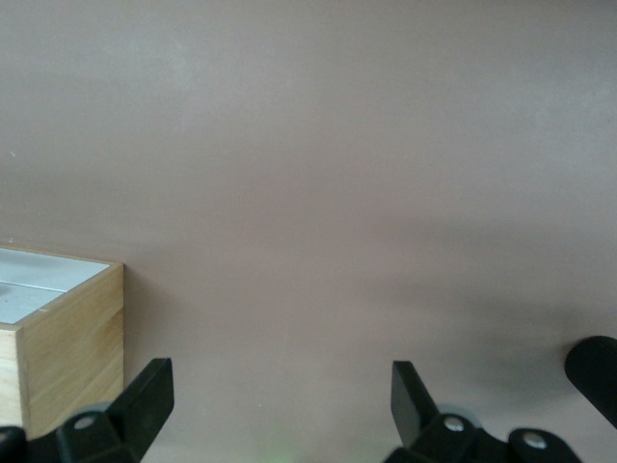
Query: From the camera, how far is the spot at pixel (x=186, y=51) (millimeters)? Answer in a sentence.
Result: From the lens, the spot at pixel (x=186, y=51) is about 491 mm away.
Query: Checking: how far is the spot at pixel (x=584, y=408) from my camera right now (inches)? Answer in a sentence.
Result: The spot at pixel (x=584, y=408) lies at roughly 23.7 in from the camera.
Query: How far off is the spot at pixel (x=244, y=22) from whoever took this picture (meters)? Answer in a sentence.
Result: The spot at pixel (x=244, y=22) has a depth from the camera of 0.479 m.
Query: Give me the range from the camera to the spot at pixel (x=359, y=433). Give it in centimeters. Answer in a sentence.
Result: Measured from the camera, the spot at pixel (x=359, y=433) is 63.7 cm away.
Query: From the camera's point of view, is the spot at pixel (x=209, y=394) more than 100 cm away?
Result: No
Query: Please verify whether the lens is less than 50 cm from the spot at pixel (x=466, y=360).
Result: No
